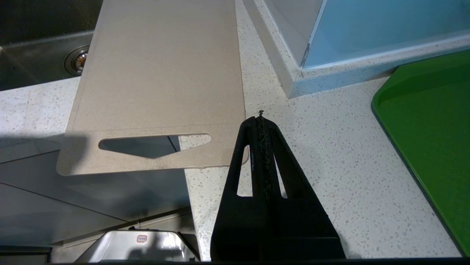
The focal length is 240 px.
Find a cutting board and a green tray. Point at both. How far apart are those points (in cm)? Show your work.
Cutting board: at (161, 73), depth ≈ 38.2 cm
Green tray: at (433, 128), depth ≈ 34.5 cm
Offset in the image plane ≈ 41.9 cm
Depth offset = 38.2 - 34.5 = 3.7 cm
Total distance = sqrt(offset in the image plane^2 + depth offset^2) = sqrt(41.9^2 + 3.7^2) = 42.1 cm
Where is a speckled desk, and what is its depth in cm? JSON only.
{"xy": [330, 165], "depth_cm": 31.6}
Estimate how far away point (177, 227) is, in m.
1.060
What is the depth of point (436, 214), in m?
0.288
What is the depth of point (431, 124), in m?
0.349
